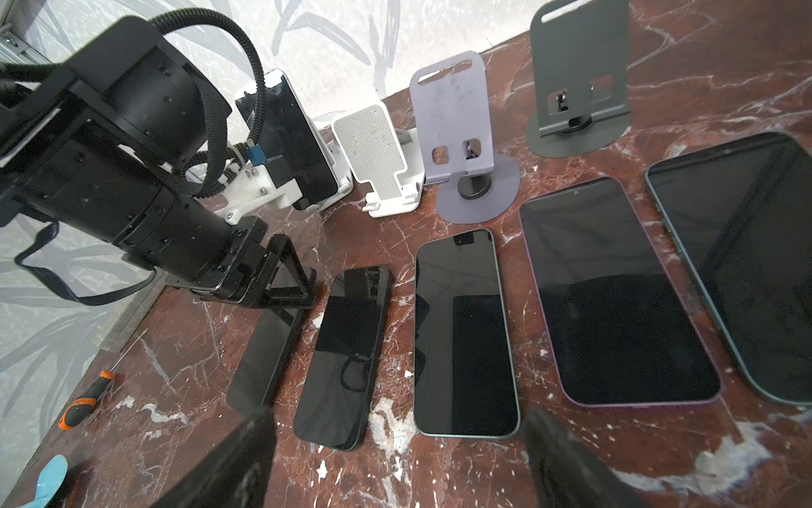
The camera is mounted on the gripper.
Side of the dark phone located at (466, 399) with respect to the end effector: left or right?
right
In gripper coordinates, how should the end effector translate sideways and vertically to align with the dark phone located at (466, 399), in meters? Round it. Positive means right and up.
[0.05, -0.08]
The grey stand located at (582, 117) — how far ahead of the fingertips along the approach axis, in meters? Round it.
0.19
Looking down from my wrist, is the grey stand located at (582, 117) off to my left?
No.
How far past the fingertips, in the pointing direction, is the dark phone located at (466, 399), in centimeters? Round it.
7
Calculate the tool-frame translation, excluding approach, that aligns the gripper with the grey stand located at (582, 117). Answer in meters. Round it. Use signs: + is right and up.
[0.15, 0.08]
